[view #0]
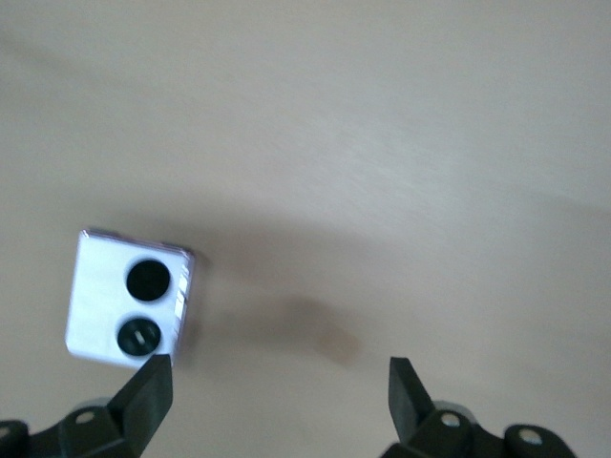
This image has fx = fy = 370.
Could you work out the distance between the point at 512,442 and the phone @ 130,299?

0.222 meters.

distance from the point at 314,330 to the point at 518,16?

0.254 meters.

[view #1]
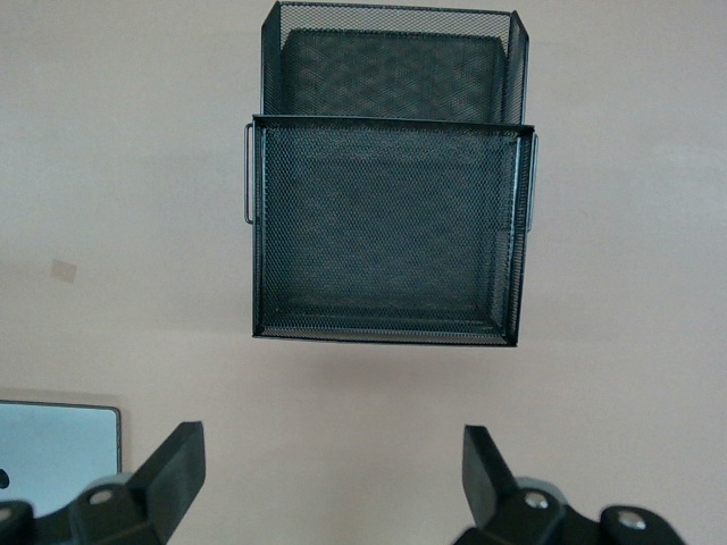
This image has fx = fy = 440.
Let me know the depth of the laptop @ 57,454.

0.577 meters.

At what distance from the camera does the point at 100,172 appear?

0.538 meters.

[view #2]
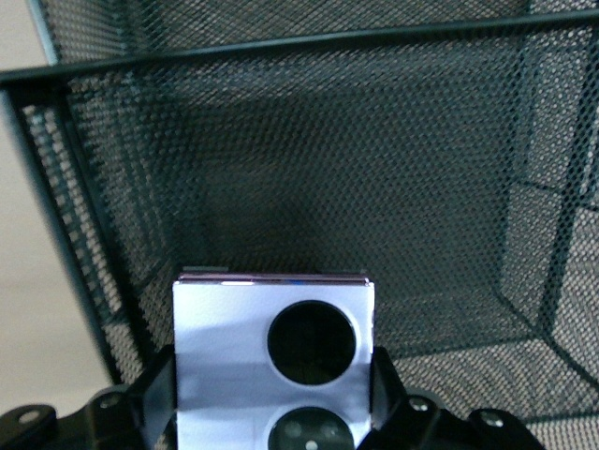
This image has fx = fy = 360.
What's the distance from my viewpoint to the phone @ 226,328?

0.130 meters.

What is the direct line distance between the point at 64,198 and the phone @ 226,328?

0.071 meters.

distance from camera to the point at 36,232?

0.261 meters.

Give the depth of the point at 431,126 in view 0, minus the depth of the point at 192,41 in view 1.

-0.269 meters.

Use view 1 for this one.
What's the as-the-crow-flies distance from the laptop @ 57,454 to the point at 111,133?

0.426 meters.

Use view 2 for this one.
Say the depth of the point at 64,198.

0.121 meters.

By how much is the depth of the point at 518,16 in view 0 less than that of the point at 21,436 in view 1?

0.330 meters.

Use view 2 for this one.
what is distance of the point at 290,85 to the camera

0.241 meters.

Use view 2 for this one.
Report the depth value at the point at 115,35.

0.206 meters.

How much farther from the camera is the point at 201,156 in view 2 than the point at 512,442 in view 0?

0.152 meters.

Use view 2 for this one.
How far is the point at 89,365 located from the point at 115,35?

0.257 meters.

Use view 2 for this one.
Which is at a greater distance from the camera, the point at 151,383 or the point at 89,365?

The point at 89,365.

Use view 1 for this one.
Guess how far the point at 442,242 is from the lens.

0.545 meters.

